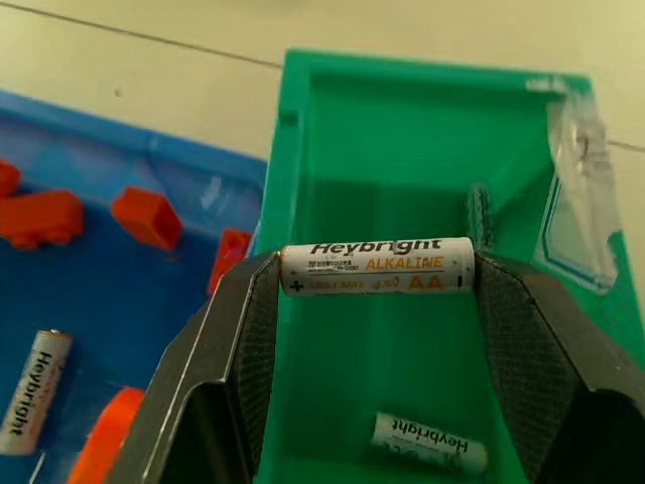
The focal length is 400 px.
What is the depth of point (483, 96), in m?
0.153
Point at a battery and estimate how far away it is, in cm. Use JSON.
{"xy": [375, 266], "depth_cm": 9.7}
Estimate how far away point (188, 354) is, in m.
0.062
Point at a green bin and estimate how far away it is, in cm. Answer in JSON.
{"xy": [403, 193], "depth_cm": 21.0}
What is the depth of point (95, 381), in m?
0.185
